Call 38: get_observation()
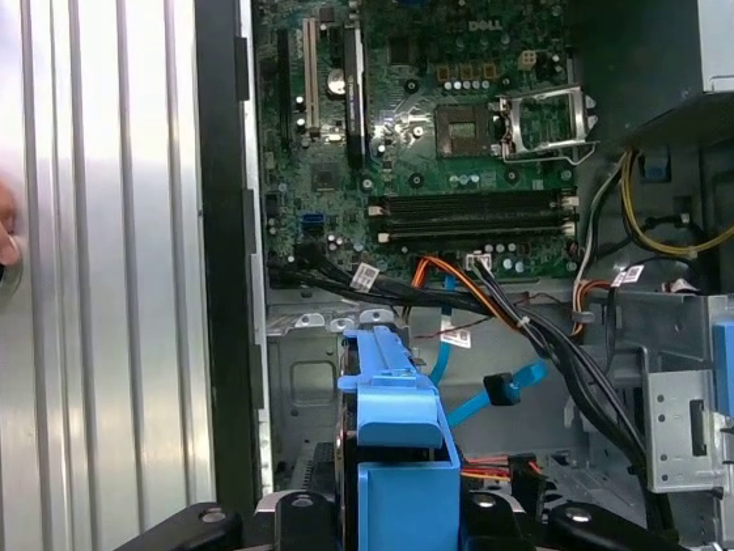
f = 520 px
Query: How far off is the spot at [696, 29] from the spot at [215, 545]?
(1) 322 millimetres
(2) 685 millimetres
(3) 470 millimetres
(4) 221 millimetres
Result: 1
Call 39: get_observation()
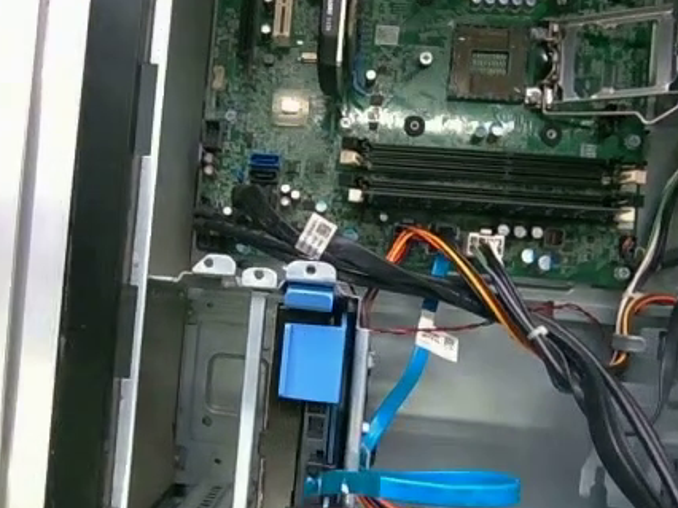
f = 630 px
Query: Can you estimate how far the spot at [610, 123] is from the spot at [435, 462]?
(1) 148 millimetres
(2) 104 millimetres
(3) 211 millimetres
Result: 3
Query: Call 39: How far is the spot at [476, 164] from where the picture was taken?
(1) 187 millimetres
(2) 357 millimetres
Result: 2
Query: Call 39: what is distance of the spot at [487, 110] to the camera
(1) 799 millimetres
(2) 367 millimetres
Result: 2
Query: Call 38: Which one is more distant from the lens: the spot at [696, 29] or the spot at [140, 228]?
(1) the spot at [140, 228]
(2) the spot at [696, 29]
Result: 1
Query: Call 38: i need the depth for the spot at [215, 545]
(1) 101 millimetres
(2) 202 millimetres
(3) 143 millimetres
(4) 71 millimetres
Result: 1
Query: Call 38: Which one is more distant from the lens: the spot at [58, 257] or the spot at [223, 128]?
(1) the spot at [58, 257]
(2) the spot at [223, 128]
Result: 1
